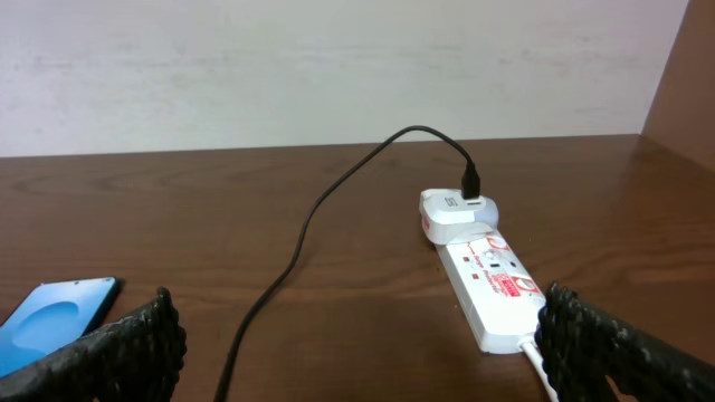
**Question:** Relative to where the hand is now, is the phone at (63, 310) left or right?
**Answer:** left

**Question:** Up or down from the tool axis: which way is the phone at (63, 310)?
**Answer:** Shift down.

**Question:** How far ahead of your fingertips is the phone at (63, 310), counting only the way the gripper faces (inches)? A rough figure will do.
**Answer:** 7 in from the fingertips.

